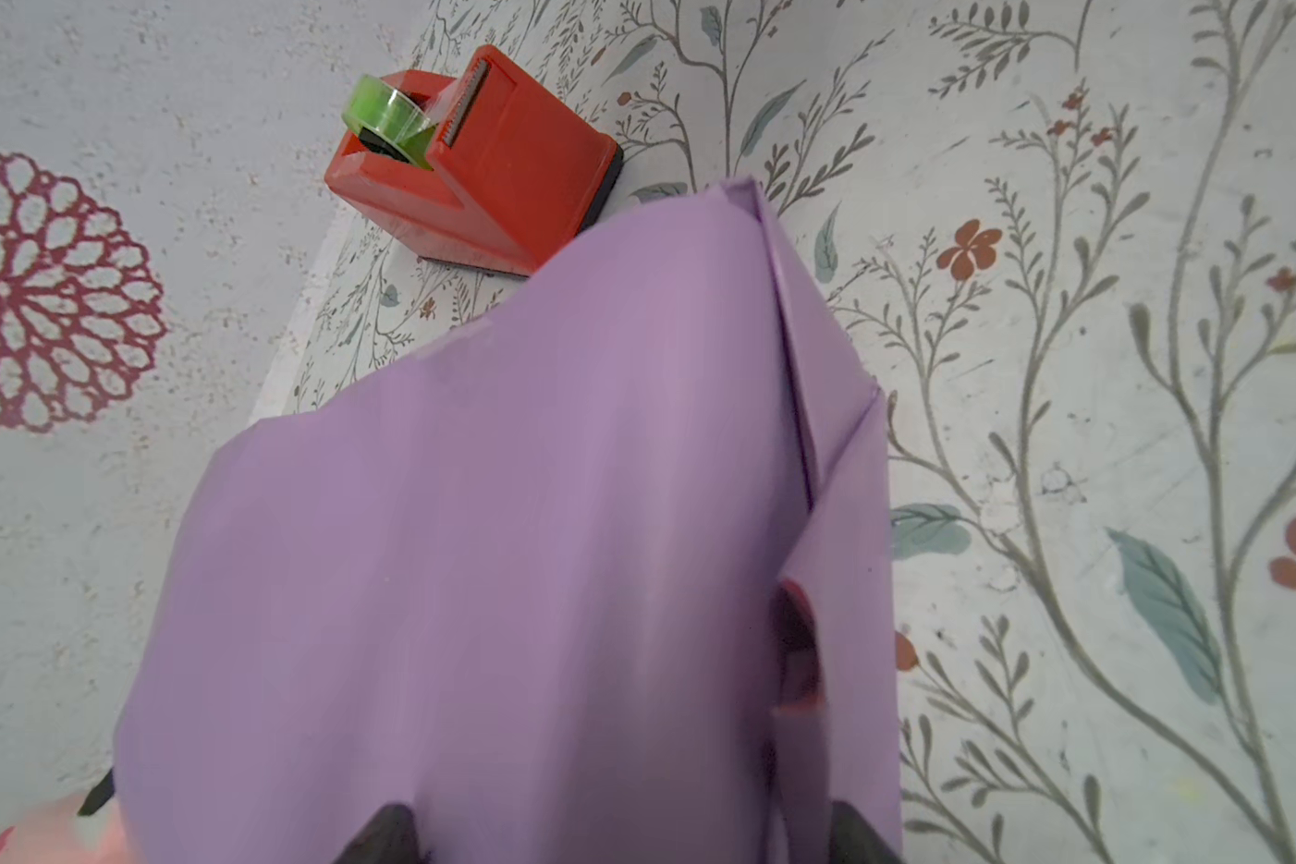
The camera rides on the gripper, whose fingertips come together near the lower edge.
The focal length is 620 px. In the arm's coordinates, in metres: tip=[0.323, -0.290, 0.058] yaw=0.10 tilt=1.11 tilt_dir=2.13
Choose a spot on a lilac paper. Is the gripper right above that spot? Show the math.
Lilac paper: pixel (482, 564)
Where the gripper would land: (618, 842)
Offset right in the picture ≈ -0.008 m
Offset up in the picture ≈ 0.037 m
Picture right, in the arm's axes = (cos(yaw), sin(yaw)) = (cos(0.10), sin(0.10)) = (0.995, 0.100)
Picture up, in the arm's axes = (-sin(yaw), cos(yaw)) = (-0.100, 0.995)
Move = offset right × picture right + offset up × picture up = -0.008 × (0.995, 0.100) + 0.037 × (-0.100, 0.995) = (-0.012, 0.036) m
Target = tip + move = (0.323, -0.290) + (-0.012, 0.036) = (0.311, -0.254) m
Length of the move = √((-0.012)² + 0.036²) = 0.038 m
Lined up (within 0.02 m)? 0.038 ≥ 0.02, so no
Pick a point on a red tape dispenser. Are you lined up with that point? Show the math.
Red tape dispenser: pixel (512, 186)
Where the gripper would land: (618, 842)
Offset right in the picture ≈ -0.067 m
Offset up in the picture ≈ 0.205 m
Picture right, in the arm's axes = (cos(yaw), sin(yaw)) = (cos(0.10), sin(0.10)) = (0.995, 0.100)
Picture up, in the arm's axes = (-sin(yaw), cos(yaw)) = (-0.100, 0.995)
Move = offset right × picture right + offset up × picture up = -0.067 × (0.995, 0.100) + 0.205 × (-0.100, 0.995) = (-0.087, 0.197) m
Target = tip + move = (0.323, -0.290) + (-0.087, 0.197) = (0.236, -0.093) m
Length of the move = √((-0.087)² + 0.197²) = 0.215 m
Lined up (within 0.02 m)? 0.215 ≥ 0.02, so no
